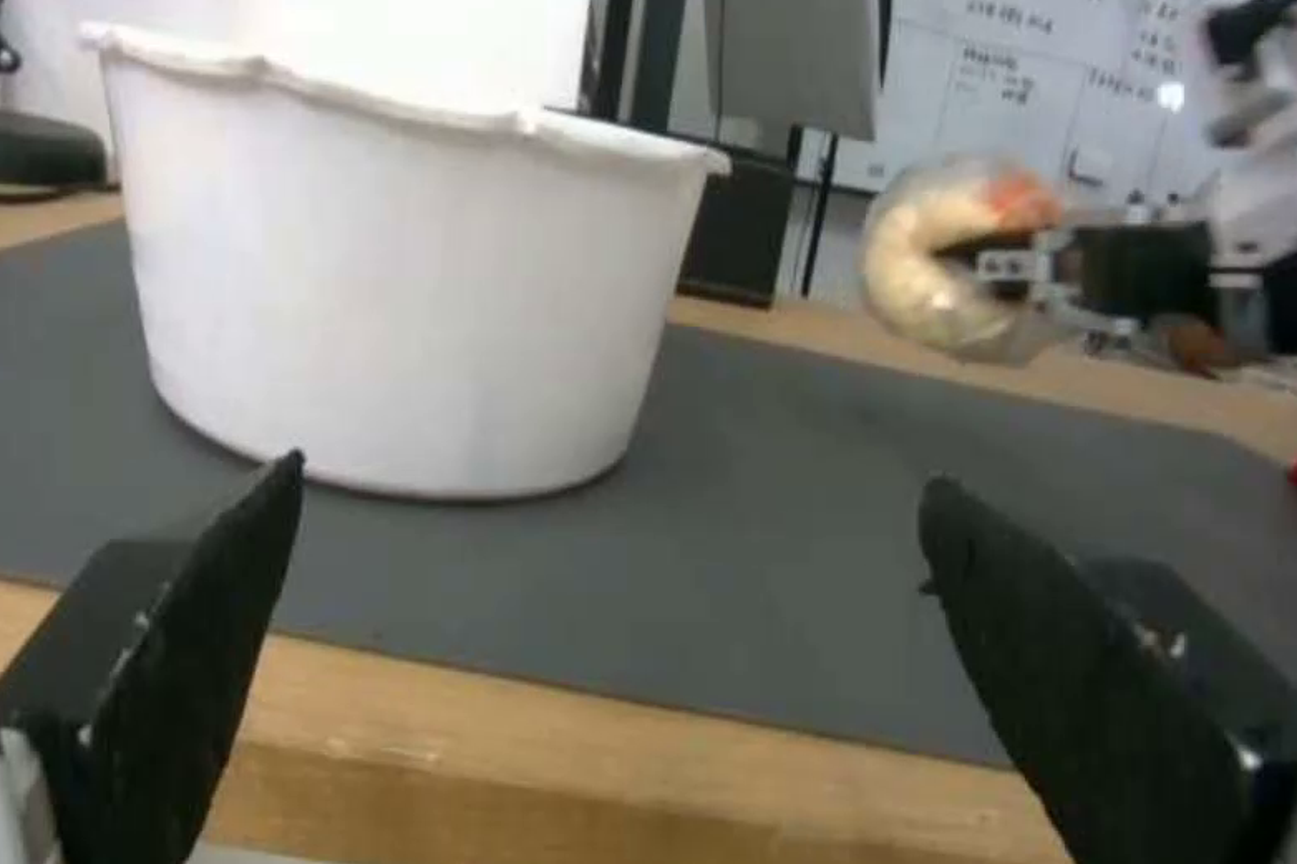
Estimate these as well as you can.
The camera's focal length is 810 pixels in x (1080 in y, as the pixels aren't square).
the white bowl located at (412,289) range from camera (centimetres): 24
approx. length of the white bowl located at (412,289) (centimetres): 18
